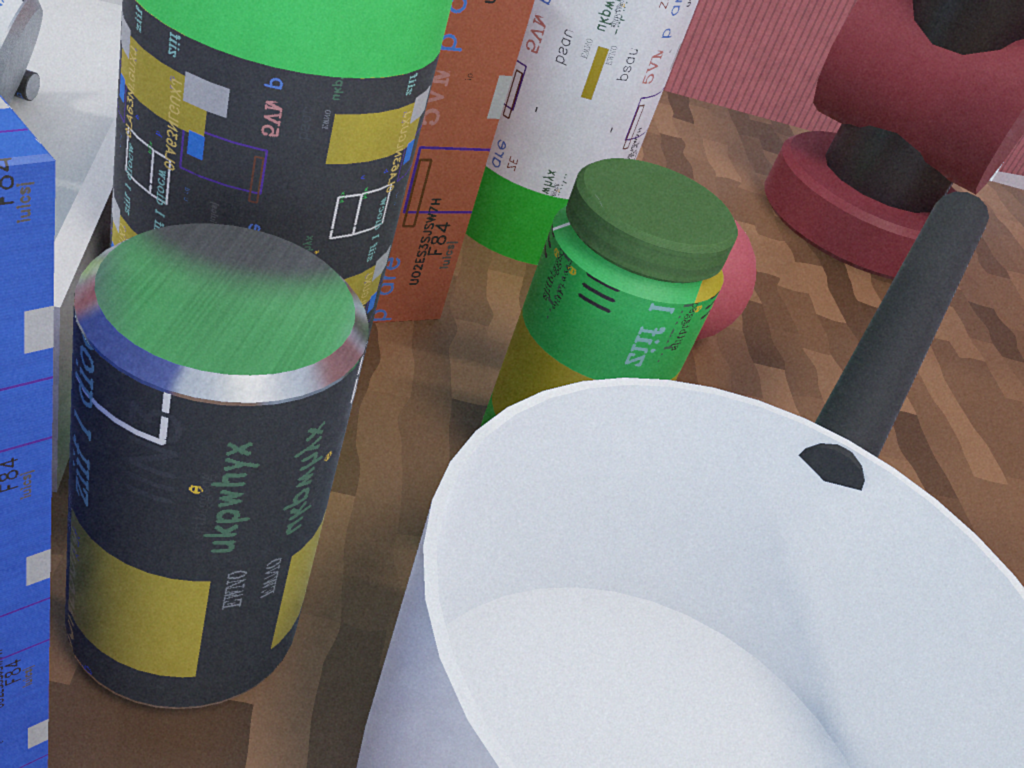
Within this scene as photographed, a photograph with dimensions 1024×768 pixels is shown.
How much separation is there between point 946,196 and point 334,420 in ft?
0.975

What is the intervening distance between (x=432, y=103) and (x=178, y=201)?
0.132 metres

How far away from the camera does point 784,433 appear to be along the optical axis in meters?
0.315

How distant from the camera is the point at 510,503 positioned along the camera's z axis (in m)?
0.310

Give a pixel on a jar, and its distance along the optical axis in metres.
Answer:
[618, 282], 0.331 metres

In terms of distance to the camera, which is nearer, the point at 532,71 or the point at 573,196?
the point at 573,196

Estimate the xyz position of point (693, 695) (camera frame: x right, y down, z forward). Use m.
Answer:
(0.059, 0.102, 0.337)

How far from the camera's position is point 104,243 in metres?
0.343

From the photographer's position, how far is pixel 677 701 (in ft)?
1.094

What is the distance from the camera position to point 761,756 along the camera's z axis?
326 millimetres

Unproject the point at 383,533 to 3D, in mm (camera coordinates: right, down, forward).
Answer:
(-45, 52, 359)

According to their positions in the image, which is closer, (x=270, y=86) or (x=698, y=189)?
(x=270, y=86)

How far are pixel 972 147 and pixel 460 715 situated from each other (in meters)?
0.502

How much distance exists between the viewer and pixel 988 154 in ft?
1.885

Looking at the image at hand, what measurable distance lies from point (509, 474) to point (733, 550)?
0.093 meters

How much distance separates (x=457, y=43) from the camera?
0.375 metres

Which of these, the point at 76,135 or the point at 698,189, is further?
the point at 76,135

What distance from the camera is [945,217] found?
40.6cm
